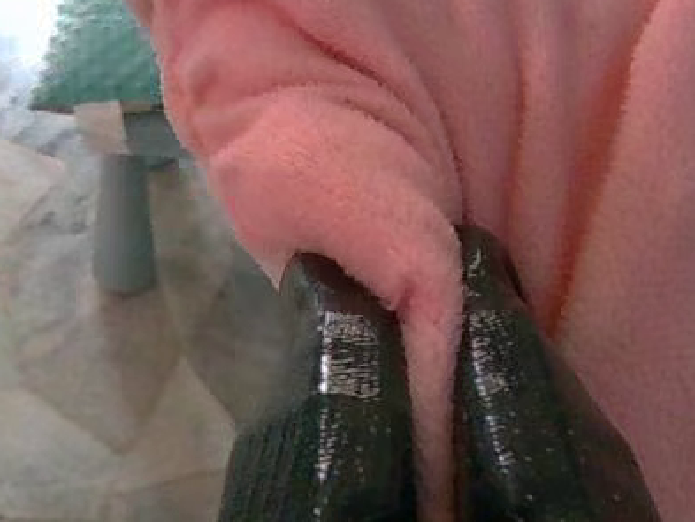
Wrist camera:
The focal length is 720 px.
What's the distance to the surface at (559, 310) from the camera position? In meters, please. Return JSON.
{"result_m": 0.093}
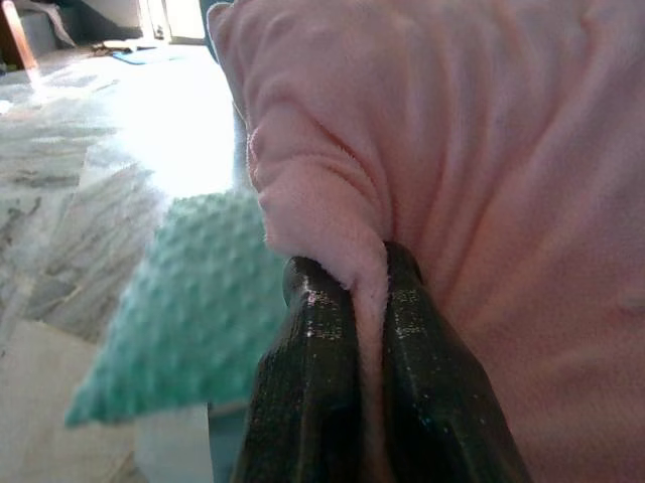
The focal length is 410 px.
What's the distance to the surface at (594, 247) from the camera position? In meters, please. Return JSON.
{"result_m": 0.091}
